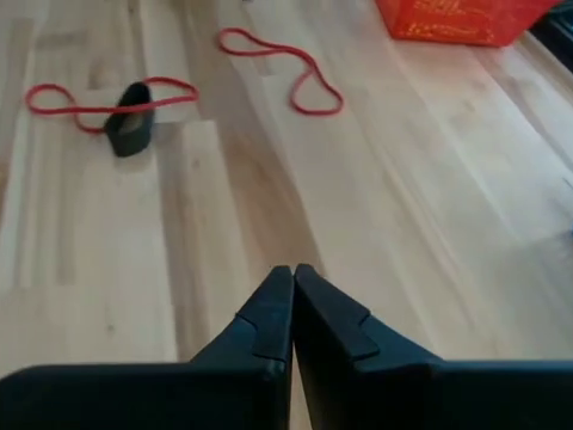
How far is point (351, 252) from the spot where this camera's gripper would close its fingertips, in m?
0.131

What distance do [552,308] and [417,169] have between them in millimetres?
119

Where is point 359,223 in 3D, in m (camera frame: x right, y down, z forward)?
(0.046, 0.006, 0.249)

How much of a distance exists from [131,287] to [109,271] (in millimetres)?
16

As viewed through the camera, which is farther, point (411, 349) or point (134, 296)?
point (134, 296)

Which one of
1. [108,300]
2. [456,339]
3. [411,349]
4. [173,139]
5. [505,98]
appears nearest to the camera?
[411,349]

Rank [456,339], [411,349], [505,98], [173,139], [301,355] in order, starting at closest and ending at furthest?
1. [411,349]
2. [301,355]
3. [456,339]
4. [173,139]
5. [505,98]

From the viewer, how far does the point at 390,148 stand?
0.965ft

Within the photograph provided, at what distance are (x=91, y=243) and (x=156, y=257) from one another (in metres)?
0.038

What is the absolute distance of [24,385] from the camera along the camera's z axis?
32 mm

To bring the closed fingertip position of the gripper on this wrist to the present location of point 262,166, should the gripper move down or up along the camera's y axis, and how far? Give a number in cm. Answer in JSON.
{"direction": "up", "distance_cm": 5.1}

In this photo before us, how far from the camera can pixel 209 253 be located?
0.218 meters

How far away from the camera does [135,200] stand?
228mm

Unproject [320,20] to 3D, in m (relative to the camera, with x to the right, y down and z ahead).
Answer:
(0.032, -0.190, 0.381)

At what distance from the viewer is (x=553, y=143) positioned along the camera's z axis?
0.332 metres

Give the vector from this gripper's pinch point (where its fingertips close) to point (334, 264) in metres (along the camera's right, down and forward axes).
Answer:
(0.025, 0.010, 0.120)

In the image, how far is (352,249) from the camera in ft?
0.780

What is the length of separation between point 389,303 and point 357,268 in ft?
0.087

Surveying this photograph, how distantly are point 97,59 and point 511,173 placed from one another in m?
0.331

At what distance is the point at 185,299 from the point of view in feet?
0.658

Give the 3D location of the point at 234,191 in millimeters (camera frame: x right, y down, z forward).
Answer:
(-34, -15, 245)

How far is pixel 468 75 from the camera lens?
0.368 m

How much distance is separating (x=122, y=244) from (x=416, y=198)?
0.191 metres

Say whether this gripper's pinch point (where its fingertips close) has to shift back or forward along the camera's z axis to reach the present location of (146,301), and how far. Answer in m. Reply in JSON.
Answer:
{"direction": "forward", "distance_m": 0.086}

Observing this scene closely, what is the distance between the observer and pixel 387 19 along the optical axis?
0.390 m

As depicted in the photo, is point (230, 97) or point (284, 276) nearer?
point (284, 276)

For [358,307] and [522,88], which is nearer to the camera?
[358,307]
